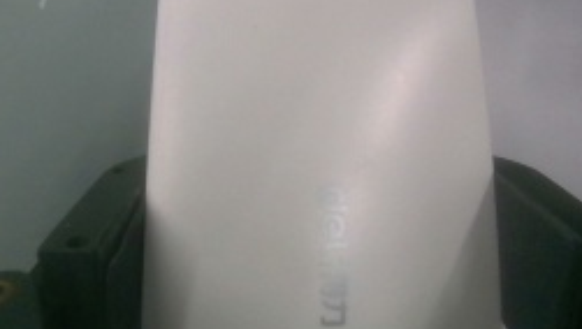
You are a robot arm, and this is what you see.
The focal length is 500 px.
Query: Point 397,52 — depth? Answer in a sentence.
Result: The camera is separated from point 397,52 by 91mm.
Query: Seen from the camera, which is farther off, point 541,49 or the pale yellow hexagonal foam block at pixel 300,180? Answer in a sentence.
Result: The camera can't see the pale yellow hexagonal foam block from here.
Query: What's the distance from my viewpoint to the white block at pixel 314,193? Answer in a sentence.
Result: From the viewpoint of this photo, the white block at pixel 314,193 is 84mm away.
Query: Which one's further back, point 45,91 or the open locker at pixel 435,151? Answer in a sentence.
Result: The camera can't see the open locker from here.
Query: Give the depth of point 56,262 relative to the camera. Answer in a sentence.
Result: From the viewpoint of this photo, point 56,262 is 65mm away.
